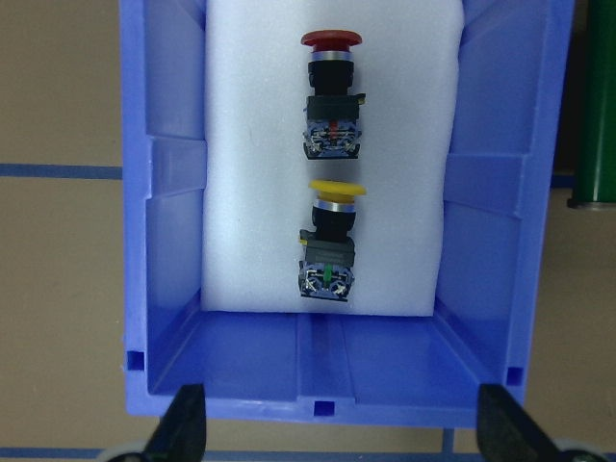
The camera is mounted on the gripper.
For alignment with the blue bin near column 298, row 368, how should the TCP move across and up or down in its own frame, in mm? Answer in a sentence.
The alignment correction needed for the blue bin near column 298, row 368 in gripper coordinates is 19 mm to the left and 32 mm down.
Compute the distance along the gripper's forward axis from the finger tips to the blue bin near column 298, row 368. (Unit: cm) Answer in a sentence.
The approach depth from the fingertips to the blue bin near column 298, row 368 is about 9.7 cm.
